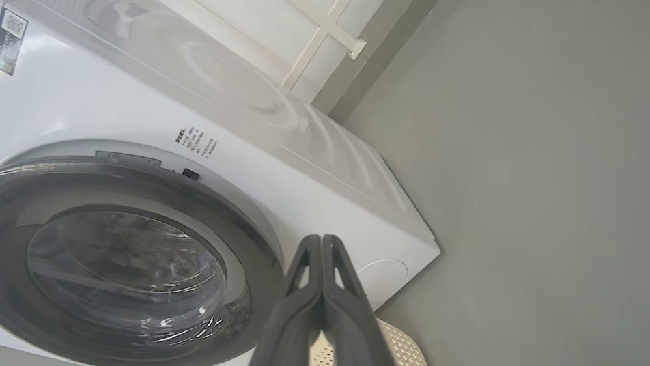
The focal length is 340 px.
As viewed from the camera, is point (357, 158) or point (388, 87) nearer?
point (357, 158)

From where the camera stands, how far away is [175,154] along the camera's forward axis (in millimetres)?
436

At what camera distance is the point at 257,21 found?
127.3 centimetres

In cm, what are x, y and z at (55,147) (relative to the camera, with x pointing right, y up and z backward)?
(-33.6, 4.5, -40.4)

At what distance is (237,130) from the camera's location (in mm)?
451

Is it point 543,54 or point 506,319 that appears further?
point 543,54

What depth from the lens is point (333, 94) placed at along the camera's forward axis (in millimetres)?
1328

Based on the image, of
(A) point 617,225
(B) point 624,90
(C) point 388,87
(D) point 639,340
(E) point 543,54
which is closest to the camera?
(D) point 639,340

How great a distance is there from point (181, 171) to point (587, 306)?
55.3 cm

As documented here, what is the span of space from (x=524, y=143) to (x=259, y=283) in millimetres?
519

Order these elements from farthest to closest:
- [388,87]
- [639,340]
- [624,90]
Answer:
[388,87] → [624,90] → [639,340]

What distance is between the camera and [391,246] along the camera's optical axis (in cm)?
57.6

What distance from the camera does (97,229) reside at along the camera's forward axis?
450 millimetres

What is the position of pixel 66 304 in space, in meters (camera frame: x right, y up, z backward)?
(-0.447, -0.209, -0.534)

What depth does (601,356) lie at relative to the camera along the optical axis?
1.221 feet

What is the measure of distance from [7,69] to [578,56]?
0.830 meters

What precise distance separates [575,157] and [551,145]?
0.168 ft

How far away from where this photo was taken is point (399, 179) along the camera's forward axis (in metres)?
0.872

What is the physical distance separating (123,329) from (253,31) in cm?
109.3

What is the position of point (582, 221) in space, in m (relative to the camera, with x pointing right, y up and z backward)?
(0.357, -0.054, -0.469)

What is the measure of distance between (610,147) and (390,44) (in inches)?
33.77

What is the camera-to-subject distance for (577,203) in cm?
48.9

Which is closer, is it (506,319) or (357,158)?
(506,319)
